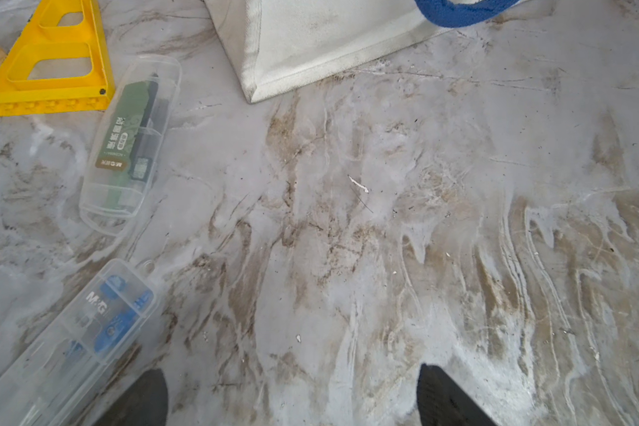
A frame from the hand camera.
the yellow triangle at 52,51 L-R distance from jaws ... left 0.206 m
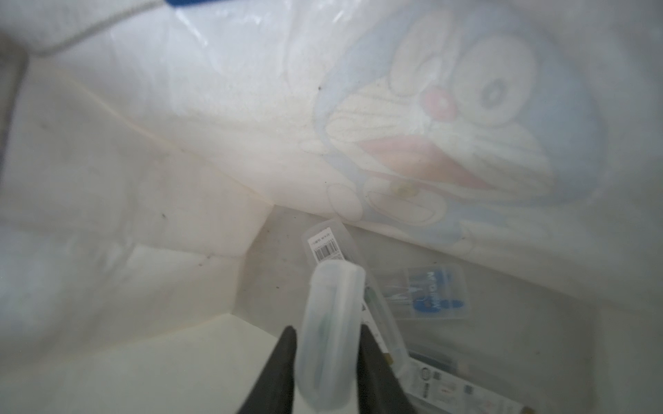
the barcoded case at 325,247 L-R distance from jaws ... left 0.003 m
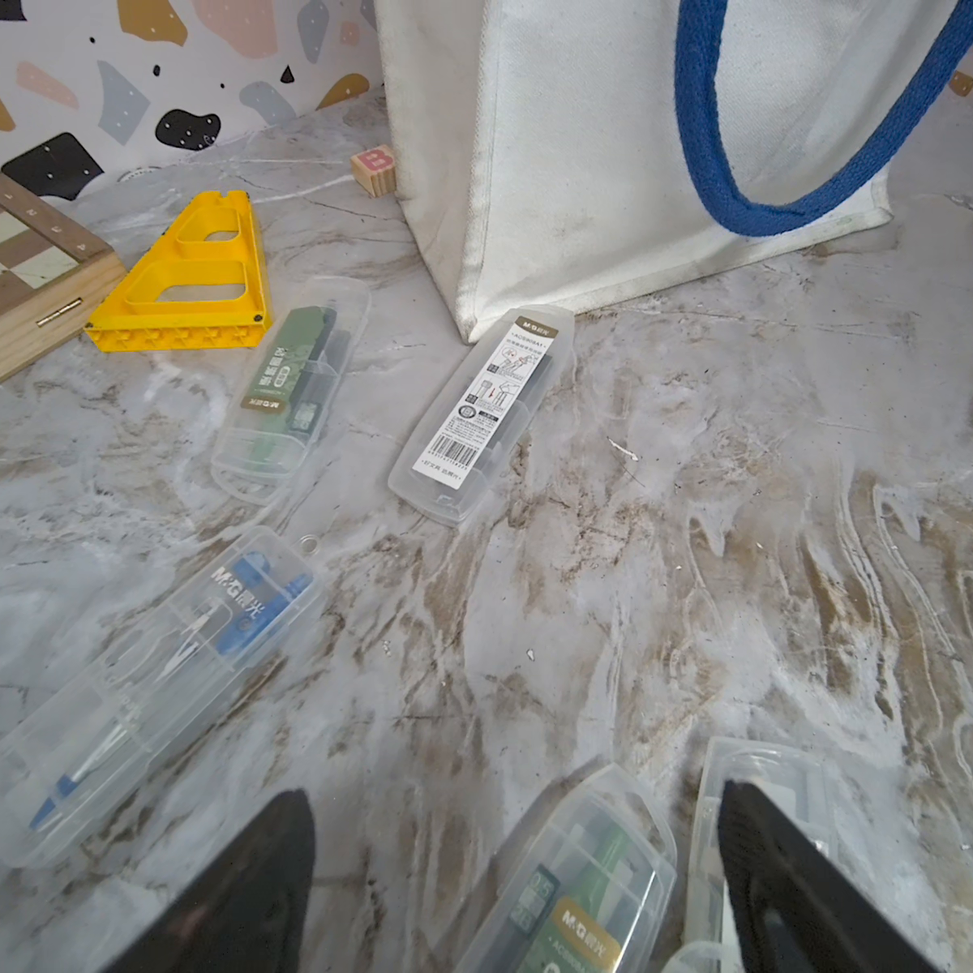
the green-labelled case at 582,876 L-R distance from jaws ... right 0.019 m
